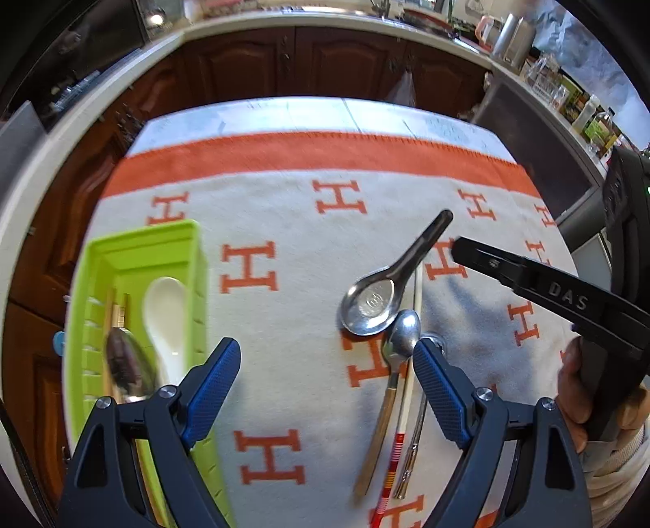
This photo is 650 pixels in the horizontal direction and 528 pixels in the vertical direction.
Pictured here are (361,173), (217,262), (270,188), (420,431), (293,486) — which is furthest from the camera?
(361,173)

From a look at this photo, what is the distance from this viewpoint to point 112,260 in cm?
16.4

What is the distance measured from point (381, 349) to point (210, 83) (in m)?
0.92

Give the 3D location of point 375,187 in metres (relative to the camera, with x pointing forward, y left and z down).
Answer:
(0.245, -0.053, -0.091)

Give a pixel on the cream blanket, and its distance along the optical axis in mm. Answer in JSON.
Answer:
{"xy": [284, 211], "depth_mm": 221}

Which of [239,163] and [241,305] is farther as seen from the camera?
[239,163]

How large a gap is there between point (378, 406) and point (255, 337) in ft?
0.34

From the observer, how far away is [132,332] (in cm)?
16.0

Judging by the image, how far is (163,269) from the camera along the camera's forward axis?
184mm

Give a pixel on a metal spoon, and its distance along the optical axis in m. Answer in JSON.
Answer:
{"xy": [125, 365], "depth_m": 0.129}

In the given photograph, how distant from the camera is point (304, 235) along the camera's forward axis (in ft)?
0.70

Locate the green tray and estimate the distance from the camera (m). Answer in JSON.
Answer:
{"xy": [142, 247], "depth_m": 0.163}

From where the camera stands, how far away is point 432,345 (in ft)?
0.34

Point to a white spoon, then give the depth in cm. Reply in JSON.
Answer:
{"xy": [166, 317], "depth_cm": 15.1}

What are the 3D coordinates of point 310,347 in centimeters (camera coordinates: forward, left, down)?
(17.6, 1.0, 5.2)

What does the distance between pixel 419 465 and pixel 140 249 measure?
0.925 ft

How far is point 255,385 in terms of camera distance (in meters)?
0.16

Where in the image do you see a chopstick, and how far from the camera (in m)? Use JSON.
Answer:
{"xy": [406, 406], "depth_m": 0.161}

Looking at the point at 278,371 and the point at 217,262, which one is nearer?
the point at 278,371

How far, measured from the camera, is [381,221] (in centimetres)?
22.7

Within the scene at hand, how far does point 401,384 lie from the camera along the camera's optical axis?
0.17m

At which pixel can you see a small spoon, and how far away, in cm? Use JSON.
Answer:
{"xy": [401, 341], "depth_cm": 17.2}

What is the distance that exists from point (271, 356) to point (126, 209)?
230mm
